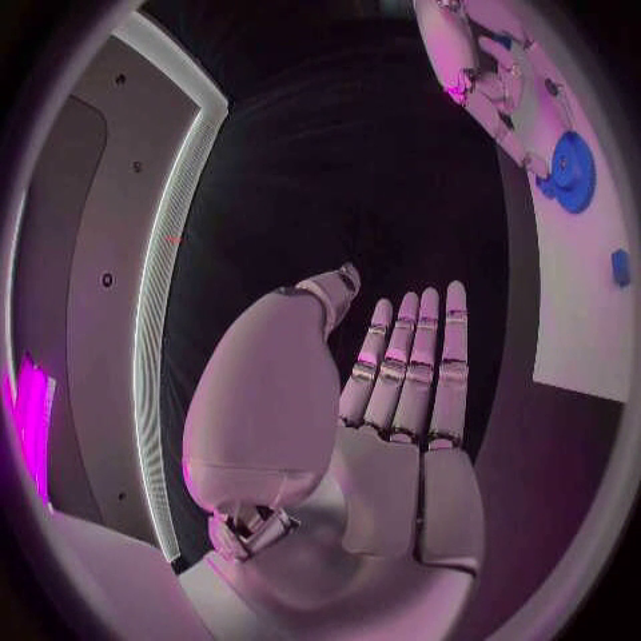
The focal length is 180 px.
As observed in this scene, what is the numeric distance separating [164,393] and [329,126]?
190.9 cm

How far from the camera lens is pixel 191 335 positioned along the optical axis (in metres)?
0.921

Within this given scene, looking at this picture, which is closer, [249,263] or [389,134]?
[389,134]

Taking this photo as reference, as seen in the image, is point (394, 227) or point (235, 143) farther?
point (235, 143)

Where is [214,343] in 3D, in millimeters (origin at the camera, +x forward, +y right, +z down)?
(808, -548, 93)

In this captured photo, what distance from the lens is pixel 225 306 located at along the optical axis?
0.776 meters

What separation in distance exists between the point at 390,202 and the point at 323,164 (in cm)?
29.5

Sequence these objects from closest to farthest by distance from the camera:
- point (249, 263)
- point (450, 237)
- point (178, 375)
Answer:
1. point (450, 237)
2. point (249, 263)
3. point (178, 375)

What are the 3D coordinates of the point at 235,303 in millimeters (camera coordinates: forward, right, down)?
(741, -387, -60)

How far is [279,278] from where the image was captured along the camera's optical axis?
64.0 centimetres

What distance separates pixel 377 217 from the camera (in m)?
0.496

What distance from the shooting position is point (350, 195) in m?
0.535

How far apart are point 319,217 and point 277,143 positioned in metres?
0.481

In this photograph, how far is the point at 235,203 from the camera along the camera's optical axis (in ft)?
2.604

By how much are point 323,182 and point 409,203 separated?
308 mm

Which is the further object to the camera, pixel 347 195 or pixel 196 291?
pixel 196 291

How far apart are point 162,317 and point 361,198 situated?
1.633 m

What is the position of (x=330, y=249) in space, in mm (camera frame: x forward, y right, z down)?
(558, 23, -184)

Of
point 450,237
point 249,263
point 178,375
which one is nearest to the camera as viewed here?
point 450,237

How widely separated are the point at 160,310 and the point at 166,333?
0.162 meters

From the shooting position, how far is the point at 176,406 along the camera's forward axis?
1034mm

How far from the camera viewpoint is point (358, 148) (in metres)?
0.529

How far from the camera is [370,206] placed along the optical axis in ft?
1.654
